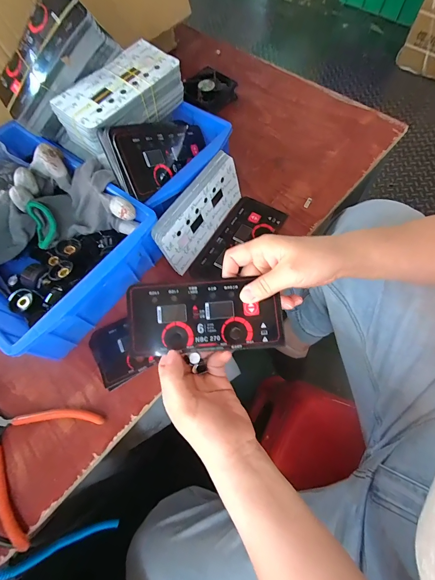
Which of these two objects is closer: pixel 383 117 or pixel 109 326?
pixel 109 326

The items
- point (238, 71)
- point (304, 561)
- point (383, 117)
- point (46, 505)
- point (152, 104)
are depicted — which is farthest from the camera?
point (238, 71)

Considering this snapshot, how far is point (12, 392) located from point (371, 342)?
0.463 meters

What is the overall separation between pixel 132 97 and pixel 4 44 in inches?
8.08

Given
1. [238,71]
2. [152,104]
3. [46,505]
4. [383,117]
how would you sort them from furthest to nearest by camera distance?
[238,71]
[383,117]
[152,104]
[46,505]

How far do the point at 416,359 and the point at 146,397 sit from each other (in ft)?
1.132

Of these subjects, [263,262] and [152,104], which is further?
[152,104]

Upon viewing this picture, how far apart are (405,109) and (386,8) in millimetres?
690

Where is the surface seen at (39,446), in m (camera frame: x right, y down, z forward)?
(-0.194, 0.171, 0.313)

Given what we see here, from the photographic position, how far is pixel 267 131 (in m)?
0.477

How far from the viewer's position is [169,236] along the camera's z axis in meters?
0.336

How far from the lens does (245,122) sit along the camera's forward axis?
1.600 feet

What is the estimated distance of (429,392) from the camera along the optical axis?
37.6 centimetres

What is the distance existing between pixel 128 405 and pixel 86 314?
4.55 inches

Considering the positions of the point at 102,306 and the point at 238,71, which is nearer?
the point at 102,306

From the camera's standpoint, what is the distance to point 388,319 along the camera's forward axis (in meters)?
0.386

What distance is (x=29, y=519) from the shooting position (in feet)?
0.937

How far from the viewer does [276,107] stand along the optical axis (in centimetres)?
49.9

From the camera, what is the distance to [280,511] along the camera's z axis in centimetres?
23.6

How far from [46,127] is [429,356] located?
0.585 m

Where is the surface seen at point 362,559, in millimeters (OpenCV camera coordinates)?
(157, 293, 311)

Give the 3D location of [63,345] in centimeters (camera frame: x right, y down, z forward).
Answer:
(-17.7, 6.4, 32.9)

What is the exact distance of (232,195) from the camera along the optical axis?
40.8 centimetres
